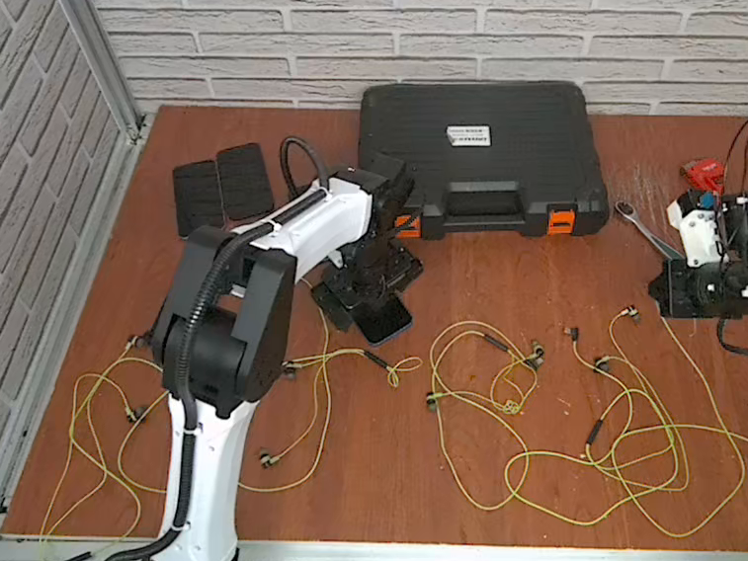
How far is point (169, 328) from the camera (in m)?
0.581
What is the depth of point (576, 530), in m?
0.826
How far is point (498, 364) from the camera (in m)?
0.953
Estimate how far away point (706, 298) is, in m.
0.771
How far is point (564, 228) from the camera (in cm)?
104.6
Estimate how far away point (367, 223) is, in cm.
75.3
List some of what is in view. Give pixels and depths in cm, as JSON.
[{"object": "purple-edged smartphone", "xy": [198, 190], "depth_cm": 113.2}, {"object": "black smartphone", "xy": [244, 192], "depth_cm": 115.1}, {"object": "black plastic tool case", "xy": [469, 148], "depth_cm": 109.9}]
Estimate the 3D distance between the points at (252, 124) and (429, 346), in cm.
51.8
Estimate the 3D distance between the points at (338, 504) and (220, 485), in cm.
25.9
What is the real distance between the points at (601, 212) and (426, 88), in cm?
36.2
